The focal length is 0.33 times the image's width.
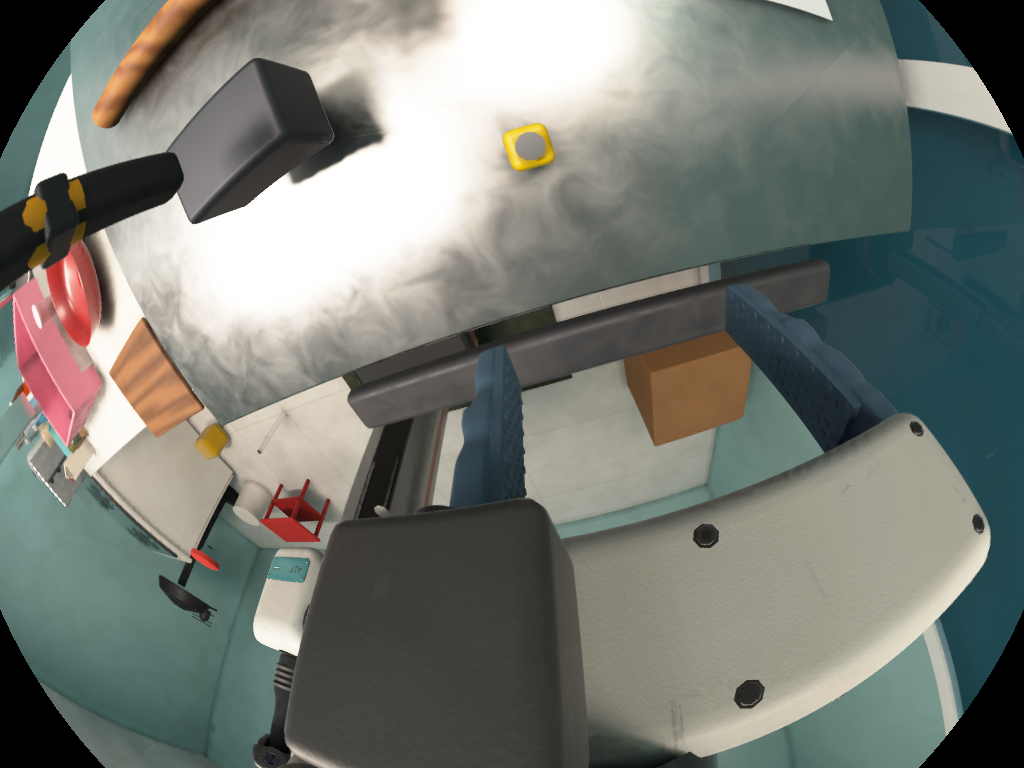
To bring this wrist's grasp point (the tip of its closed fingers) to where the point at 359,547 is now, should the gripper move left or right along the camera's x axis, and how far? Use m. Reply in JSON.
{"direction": "left", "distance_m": 0.020}

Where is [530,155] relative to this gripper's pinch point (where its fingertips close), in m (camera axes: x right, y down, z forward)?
(0.013, -0.169, 0.083)

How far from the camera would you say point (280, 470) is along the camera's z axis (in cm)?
200.0

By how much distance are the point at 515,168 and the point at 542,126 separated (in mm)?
43

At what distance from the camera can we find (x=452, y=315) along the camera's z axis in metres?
0.35

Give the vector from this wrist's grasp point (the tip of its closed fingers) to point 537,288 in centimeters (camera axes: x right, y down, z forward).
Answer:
(2.5, -8.9, 19.4)

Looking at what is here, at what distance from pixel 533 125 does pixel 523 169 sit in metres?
0.04

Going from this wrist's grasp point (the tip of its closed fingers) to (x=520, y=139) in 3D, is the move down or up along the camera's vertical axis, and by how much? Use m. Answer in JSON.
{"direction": "up", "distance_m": 0.180}

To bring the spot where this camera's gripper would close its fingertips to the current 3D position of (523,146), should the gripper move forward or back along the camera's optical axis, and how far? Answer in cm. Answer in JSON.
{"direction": "forward", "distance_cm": 7.8}

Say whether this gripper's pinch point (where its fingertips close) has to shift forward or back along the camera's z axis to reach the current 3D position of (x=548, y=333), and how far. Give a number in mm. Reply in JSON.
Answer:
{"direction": "forward", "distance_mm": 209}

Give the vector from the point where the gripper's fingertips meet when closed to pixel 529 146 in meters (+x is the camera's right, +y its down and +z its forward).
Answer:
(0.012, -0.175, 0.078)

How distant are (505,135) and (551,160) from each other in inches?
1.68

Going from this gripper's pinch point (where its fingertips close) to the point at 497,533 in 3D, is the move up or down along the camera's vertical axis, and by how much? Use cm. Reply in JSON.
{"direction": "down", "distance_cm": 2.3}

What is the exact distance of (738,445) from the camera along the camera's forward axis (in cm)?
151.5

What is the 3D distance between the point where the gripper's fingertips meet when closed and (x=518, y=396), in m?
0.01

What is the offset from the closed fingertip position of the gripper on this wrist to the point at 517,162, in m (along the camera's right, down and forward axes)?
(0.003, -0.169, 0.093)

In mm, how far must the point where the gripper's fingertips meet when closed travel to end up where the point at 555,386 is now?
1463

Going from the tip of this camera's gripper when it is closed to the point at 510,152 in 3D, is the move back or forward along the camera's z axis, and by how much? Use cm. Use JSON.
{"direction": "forward", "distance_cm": 8.9}

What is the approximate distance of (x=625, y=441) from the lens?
72.06 inches

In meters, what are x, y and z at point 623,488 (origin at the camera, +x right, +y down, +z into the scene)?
(0.750, 0.703, 2.111)
